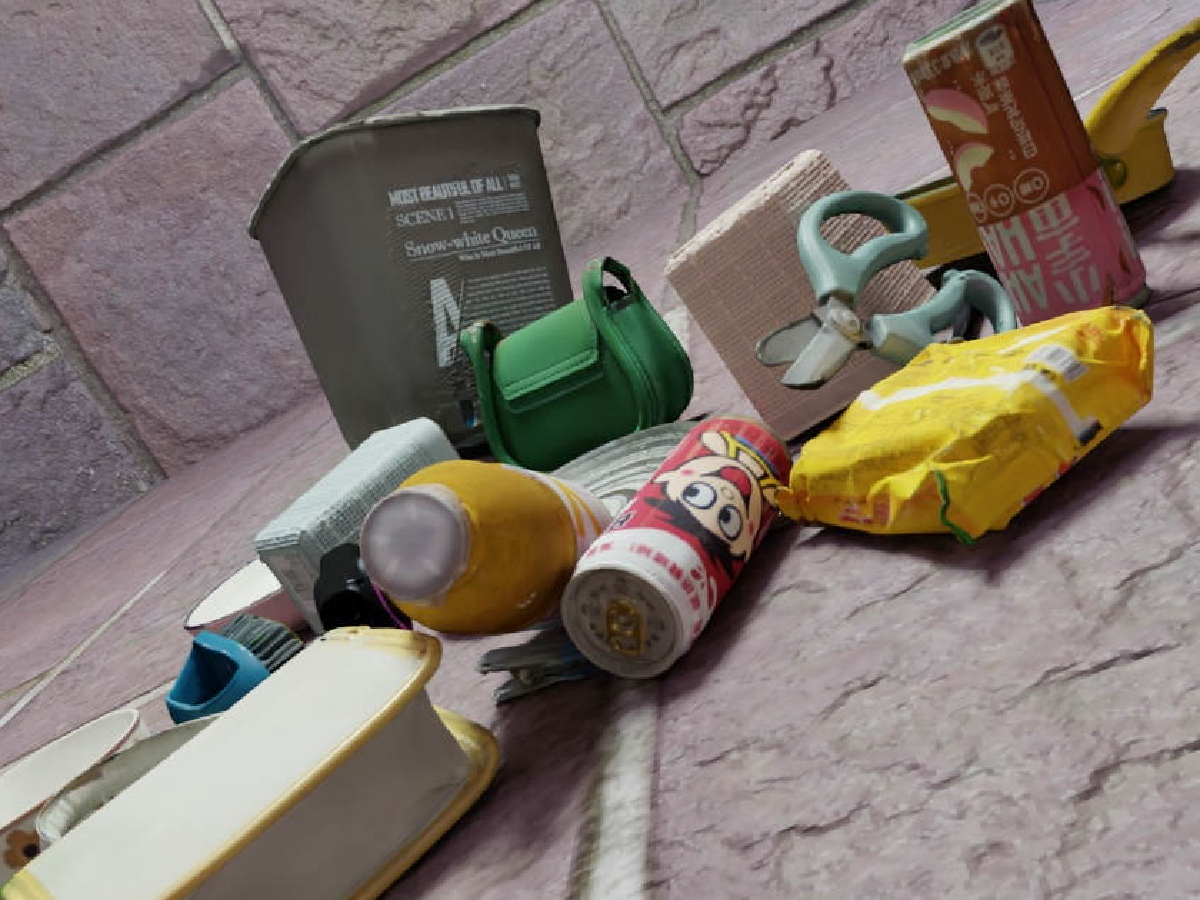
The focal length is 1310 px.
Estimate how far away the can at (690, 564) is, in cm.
53.1
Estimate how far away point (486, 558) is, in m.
0.48
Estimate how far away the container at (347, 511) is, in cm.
79.2
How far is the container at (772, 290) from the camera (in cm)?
67.0
